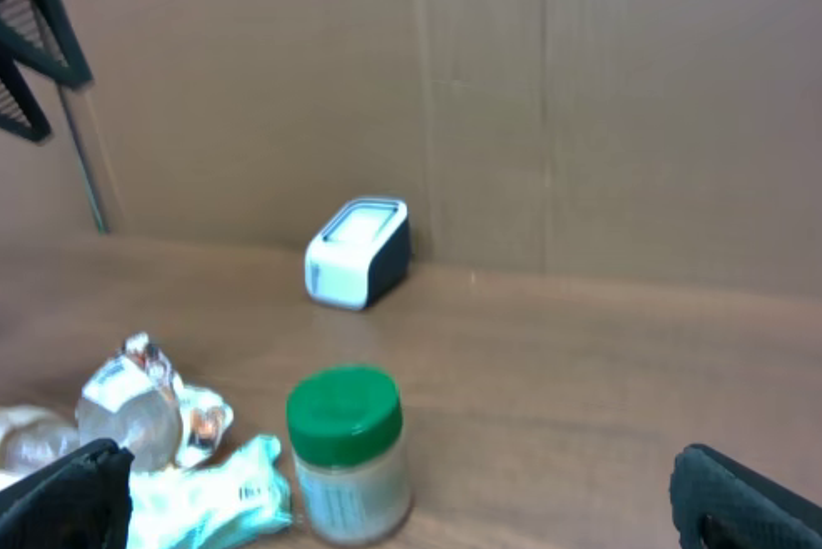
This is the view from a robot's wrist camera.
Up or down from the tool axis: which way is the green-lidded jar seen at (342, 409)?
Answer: Down.
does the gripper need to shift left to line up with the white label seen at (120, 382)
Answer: Yes.
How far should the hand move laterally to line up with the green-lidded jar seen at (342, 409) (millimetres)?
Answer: Left 41 millimetres.
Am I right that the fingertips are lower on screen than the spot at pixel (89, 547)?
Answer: No.
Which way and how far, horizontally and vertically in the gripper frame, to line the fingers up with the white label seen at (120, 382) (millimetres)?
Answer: Left 225 millimetres and down 176 millimetres.
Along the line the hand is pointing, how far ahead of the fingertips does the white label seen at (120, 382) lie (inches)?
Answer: 10.4 inches.
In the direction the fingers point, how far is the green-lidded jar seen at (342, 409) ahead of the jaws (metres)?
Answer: 0.170 metres.
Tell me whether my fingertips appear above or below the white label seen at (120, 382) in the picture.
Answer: Below.
